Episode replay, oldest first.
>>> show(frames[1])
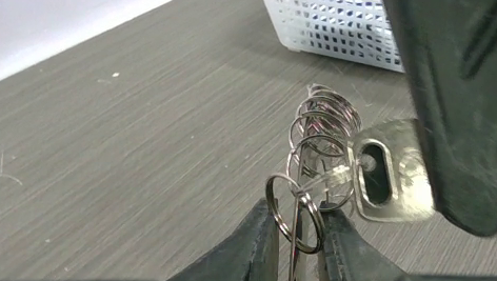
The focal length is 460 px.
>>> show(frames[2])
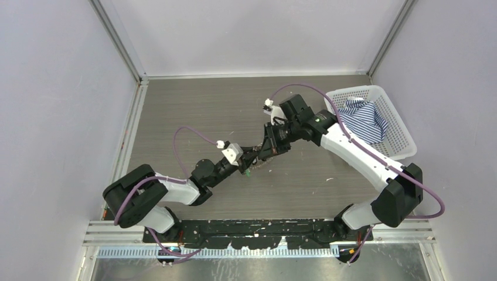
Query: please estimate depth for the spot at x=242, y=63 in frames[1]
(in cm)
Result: It's roughly 55.0cm from the lens.
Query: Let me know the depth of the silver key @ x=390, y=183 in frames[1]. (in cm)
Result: The camera is 10.4cm from the silver key @ x=390, y=183 in frames[1].
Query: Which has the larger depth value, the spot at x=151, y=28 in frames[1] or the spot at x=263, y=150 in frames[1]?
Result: The more distant is the spot at x=151, y=28 in frames[1].
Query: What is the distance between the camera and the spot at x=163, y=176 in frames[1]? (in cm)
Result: 41.2cm.
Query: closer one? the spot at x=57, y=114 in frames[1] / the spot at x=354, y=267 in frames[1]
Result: The spot at x=354, y=267 in frames[1] is closer.
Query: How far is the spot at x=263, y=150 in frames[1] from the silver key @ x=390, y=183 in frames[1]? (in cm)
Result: That's roughly 32.4cm.
